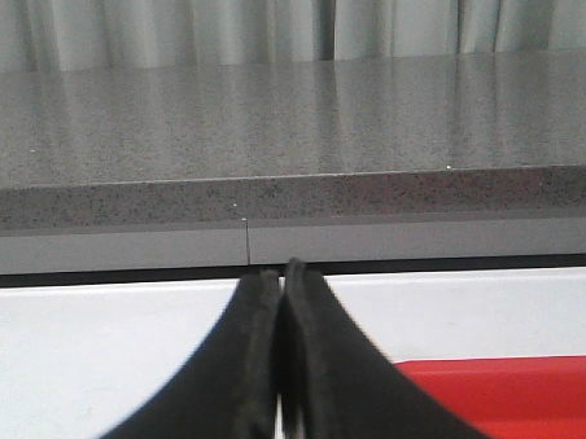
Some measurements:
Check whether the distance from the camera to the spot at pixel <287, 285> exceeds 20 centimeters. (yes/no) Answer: no
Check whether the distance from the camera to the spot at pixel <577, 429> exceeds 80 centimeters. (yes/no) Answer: no
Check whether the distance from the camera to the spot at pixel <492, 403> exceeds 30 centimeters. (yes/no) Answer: yes
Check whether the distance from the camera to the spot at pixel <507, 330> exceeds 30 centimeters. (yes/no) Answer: yes
